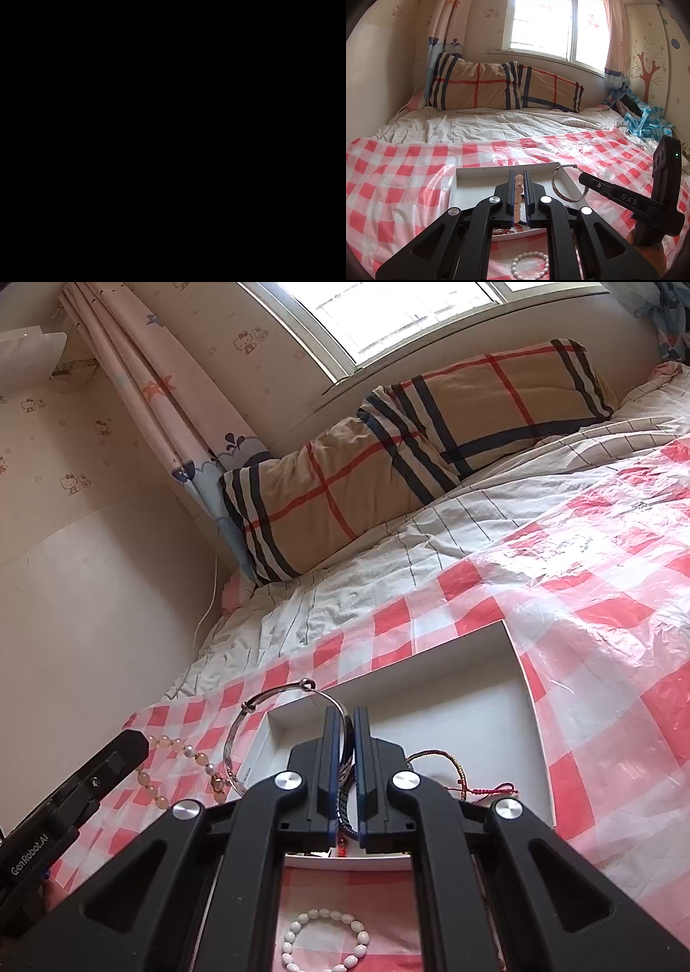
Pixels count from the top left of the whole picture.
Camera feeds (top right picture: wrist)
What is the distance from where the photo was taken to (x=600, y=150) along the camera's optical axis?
52.5 centimetres

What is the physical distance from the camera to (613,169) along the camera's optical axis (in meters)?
0.37

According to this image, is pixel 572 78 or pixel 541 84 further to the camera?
pixel 572 78

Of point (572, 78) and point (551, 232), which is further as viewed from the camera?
point (572, 78)

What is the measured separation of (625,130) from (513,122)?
0.89 m

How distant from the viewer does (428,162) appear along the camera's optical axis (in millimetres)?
363

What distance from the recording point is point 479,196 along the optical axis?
0.28 metres

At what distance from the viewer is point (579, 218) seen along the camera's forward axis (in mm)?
64

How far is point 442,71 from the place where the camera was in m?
0.68

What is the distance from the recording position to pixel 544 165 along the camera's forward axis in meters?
0.37

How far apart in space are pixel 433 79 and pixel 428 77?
44 mm

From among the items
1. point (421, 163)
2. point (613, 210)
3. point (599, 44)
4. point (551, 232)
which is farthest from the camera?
point (599, 44)

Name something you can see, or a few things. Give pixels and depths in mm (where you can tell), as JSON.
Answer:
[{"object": "silver bangle", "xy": [569, 185]}, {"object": "pink bead bracelet", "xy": [518, 191]}, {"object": "red-checked plastic sheet", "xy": [400, 163]}, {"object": "white tray", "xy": [466, 172], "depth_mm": 319}]

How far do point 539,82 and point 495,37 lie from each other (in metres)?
0.53

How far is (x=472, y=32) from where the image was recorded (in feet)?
2.44

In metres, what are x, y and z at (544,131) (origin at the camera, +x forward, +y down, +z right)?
(0.674, -0.048, 0.143)

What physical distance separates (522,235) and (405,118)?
2.719ft

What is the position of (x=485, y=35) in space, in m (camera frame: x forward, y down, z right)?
(0.782, -0.829, -0.253)
